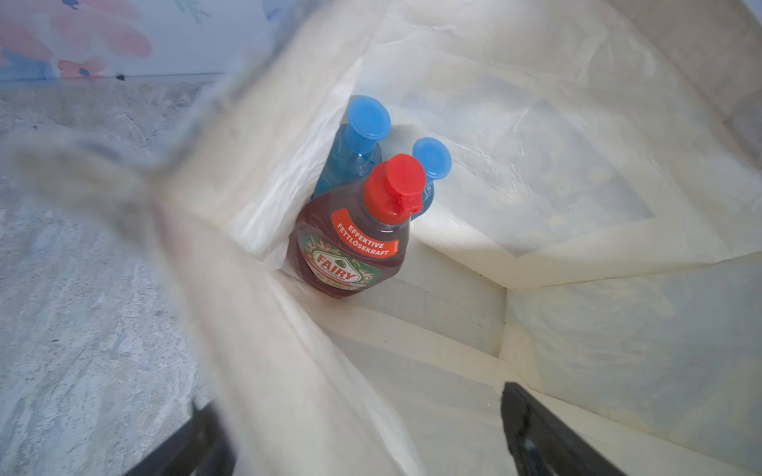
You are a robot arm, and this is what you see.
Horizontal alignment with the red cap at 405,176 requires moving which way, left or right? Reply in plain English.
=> In this image, the red cap at 405,176 sits on the gripper's right.
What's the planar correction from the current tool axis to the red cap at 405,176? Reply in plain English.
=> Aligning the claw with the red cap at 405,176 in the tool frame takes 1.4 cm right and 5.7 cm up.
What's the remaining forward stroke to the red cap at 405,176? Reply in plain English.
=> Ignoring sideways offset, the red cap at 405,176 is ahead of the fingertips along the gripper's axis by 6.4 cm.
